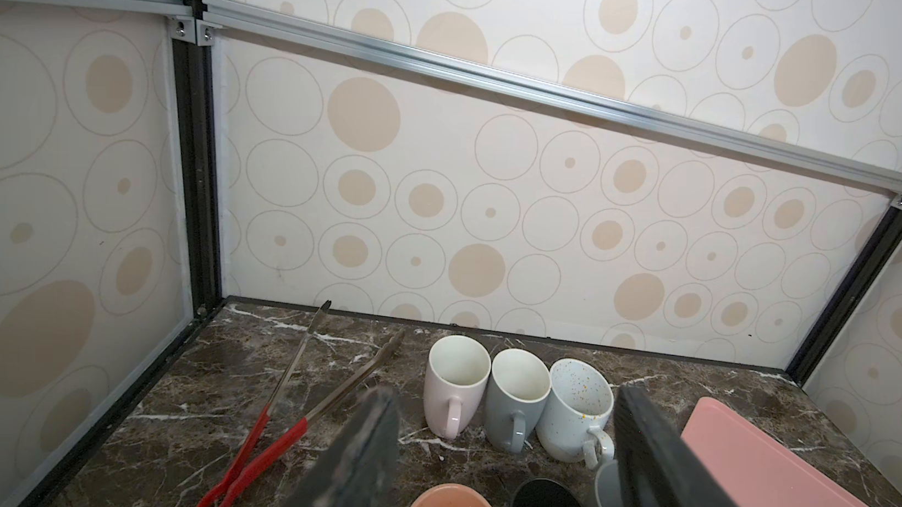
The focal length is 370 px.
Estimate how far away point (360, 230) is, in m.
0.628
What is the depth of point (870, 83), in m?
0.616
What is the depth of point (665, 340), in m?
0.793
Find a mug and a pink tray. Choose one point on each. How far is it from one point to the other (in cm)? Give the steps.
Mug: at (519, 381), depth ≈ 50.7 cm
Pink tray: at (787, 496), depth ≈ 53.3 cm
Difference across the image ≈ 42.4 cm
Depth difference = 53.3 - 50.7 = 2.6 cm
Total distance = √(difference across the image² + depth difference²) = √(42.4² + 2.6²) = 42.5 cm
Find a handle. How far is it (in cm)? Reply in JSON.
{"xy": [516, 415], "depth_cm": 44.0}
